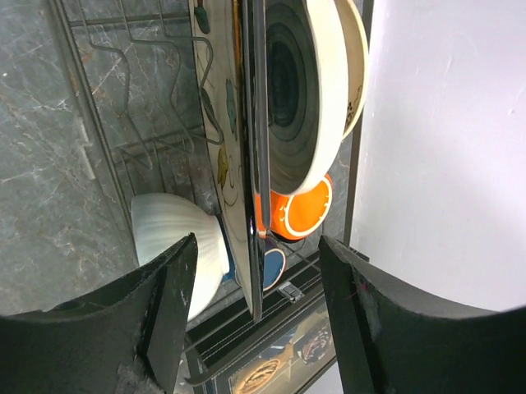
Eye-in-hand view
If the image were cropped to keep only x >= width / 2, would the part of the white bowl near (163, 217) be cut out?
Yes.
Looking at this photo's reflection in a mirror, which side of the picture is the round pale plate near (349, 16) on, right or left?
Left.
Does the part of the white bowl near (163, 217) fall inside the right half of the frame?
No.
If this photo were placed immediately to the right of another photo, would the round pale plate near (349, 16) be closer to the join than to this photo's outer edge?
No.
